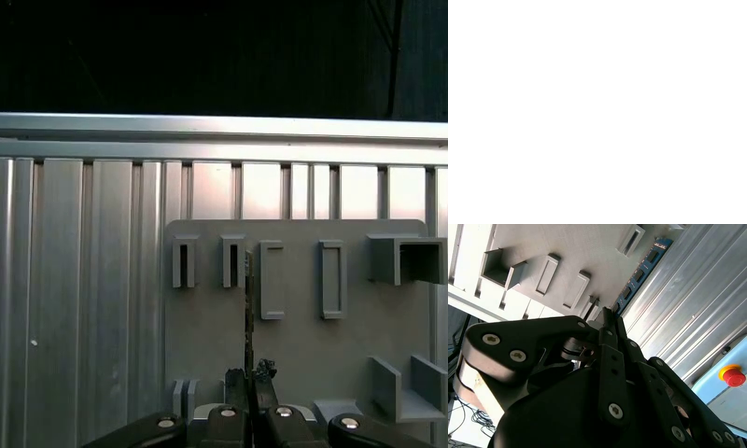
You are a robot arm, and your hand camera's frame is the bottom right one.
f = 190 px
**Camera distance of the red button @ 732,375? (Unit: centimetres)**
about 29.1cm

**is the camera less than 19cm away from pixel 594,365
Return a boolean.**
true

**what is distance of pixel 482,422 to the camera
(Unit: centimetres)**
about 161.1cm

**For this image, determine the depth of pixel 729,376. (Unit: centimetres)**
about 29.3cm

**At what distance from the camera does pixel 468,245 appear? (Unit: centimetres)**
about 25.1cm

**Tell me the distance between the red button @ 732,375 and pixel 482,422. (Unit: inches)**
about 76.1in

